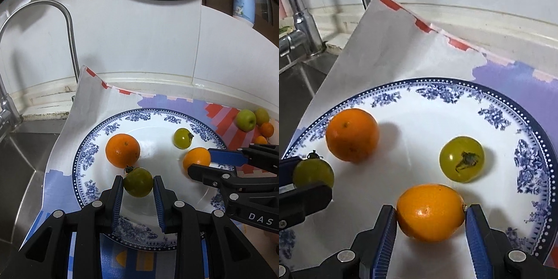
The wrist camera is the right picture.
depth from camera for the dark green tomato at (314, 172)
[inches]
5.5
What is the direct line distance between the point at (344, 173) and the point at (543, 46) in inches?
8.4
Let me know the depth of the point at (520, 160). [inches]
5.8
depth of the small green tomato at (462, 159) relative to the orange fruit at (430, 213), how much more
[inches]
1.1
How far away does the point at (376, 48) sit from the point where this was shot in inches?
9.7
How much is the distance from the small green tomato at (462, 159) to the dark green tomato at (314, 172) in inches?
3.6
